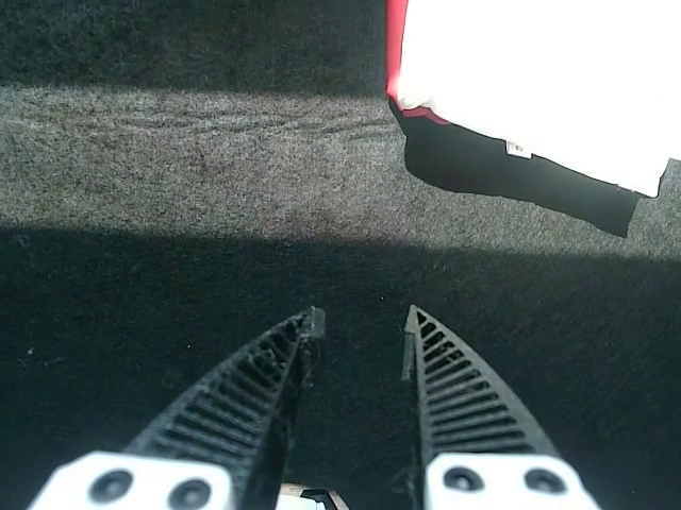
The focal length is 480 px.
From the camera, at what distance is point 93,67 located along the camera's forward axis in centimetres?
27.4

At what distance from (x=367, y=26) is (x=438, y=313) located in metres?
0.17

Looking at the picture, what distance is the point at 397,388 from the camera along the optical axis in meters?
0.28

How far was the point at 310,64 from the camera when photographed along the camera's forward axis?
0.28 metres

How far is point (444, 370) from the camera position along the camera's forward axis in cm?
10.8

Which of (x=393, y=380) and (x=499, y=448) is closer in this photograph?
(x=499, y=448)

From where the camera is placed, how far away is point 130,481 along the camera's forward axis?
7.4 cm

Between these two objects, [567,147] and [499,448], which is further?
[567,147]

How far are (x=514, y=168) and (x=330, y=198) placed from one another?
0.11m

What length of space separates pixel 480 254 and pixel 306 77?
145mm

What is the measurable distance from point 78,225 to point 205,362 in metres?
0.10

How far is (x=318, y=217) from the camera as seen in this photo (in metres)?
0.28

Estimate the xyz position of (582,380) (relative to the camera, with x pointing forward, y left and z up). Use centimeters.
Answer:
(28.3, -14.4, -7.7)

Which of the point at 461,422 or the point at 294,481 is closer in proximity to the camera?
the point at 461,422

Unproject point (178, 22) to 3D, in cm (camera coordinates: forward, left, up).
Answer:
(27.7, 9.0, 12.9)

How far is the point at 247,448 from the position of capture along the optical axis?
0.282 ft

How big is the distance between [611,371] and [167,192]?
0.28 m

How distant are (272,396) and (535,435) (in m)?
0.05

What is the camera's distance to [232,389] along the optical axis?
101mm

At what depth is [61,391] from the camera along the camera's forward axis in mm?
271

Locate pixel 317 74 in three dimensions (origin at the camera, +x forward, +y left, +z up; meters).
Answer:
(0.281, 0.010, 0.101)
